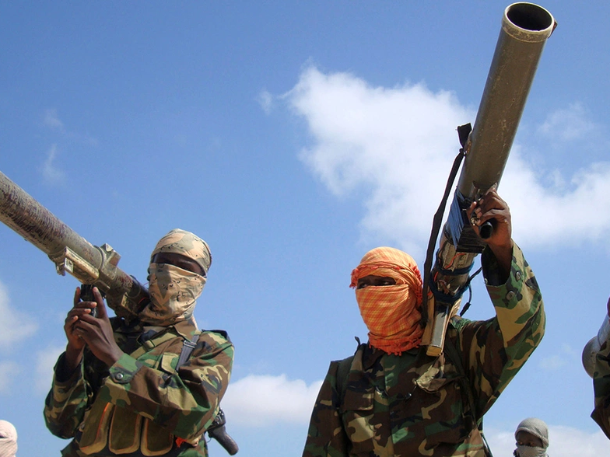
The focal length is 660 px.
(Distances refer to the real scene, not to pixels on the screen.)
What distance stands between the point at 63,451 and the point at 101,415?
0.52m

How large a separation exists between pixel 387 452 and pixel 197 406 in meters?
1.29

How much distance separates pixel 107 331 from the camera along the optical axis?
15.4 ft

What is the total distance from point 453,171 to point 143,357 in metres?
2.61

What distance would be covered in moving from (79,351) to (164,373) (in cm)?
74

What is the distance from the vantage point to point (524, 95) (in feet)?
11.4

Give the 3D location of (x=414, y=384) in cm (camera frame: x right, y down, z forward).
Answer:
(73, 104, 441)

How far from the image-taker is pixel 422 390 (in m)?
4.35

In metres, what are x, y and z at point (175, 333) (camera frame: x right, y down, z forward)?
(-1.02, 0.83, 5.23)

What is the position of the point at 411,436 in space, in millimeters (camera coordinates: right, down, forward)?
(677, 1318, 4202)

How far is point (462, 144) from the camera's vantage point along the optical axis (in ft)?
13.1

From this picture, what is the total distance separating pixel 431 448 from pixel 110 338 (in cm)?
231

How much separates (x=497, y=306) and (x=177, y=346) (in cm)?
247

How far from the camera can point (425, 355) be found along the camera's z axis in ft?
15.1

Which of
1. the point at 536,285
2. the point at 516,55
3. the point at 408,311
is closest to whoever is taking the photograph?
the point at 516,55

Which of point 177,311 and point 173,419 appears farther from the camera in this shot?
point 177,311

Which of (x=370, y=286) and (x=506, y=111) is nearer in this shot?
(x=506, y=111)

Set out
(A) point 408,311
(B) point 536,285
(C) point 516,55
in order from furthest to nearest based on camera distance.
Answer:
(A) point 408,311, (B) point 536,285, (C) point 516,55

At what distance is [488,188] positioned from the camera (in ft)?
12.5

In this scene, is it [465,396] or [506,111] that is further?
[465,396]

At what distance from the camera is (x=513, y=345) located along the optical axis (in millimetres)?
3933

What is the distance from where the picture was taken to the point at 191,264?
542cm

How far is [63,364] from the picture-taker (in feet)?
16.2
